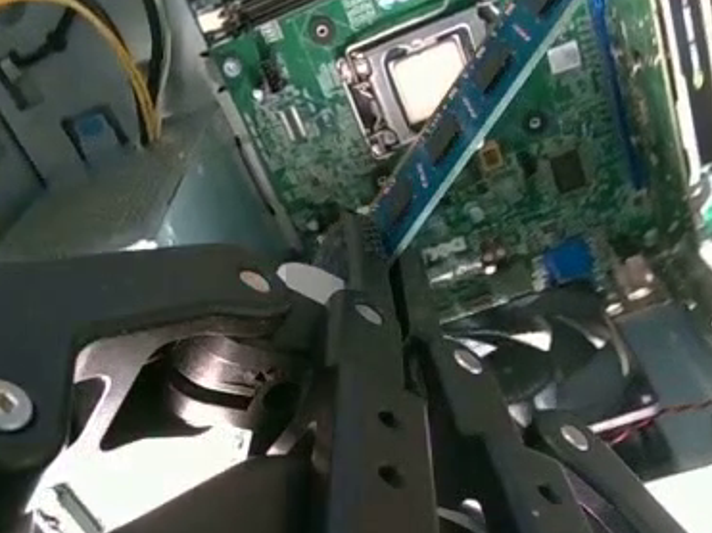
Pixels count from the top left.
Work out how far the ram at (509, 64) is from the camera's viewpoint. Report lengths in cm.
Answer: approx. 15.8 centimetres
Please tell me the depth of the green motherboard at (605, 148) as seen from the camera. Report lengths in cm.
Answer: approx. 36.6 centimetres
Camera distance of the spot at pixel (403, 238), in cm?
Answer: approx. 16.2 centimetres
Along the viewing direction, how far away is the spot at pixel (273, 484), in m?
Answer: approx. 0.085 metres
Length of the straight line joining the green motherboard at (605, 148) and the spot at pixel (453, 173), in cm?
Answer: approx. 22.8 centimetres
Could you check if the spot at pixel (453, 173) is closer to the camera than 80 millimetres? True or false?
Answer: false
